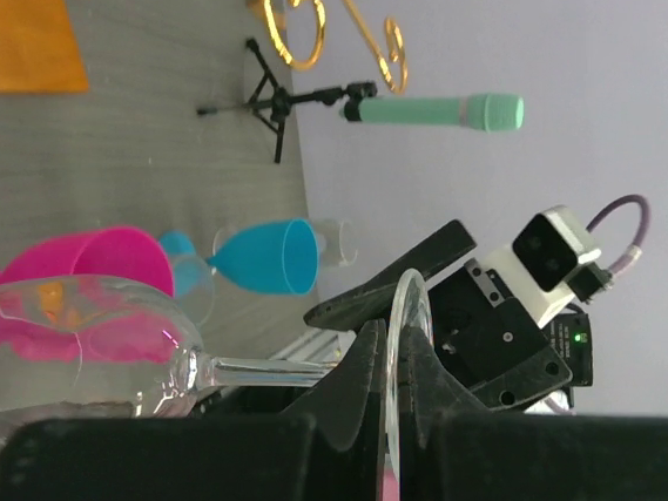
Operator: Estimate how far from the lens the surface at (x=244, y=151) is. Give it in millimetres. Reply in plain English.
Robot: The depth of the surface at (x=244, y=151) is 774 millimetres.
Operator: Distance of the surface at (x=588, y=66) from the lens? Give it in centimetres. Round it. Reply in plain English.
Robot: Looking through the camera, the surface at (x=588, y=66) is about 77 centimetres away.
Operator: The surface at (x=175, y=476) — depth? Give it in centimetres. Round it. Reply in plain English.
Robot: From the lens, the surface at (x=175, y=476) is about 3 centimetres away.
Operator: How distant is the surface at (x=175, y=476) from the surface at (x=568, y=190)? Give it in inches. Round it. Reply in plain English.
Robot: The distance of the surface at (x=568, y=190) from the surface at (x=175, y=476) is about 35 inches.
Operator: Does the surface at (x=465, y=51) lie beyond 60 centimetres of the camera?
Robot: yes
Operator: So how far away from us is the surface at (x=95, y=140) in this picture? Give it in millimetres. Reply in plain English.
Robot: In camera coordinates, the surface at (x=95, y=140) has a depth of 536 millimetres.
